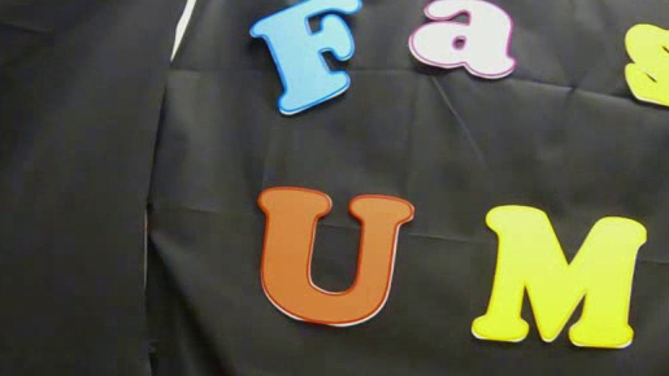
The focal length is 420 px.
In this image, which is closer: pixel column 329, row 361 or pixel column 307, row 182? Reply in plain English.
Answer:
Pixel column 329, row 361, by the look of it.
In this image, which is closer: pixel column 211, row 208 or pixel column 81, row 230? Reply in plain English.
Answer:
Pixel column 81, row 230, by the look of it.
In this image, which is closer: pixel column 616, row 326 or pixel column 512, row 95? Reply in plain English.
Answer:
Pixel column 616, row 326, by the look of it.
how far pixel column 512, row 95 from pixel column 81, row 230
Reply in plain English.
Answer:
I'd say 90 cm.
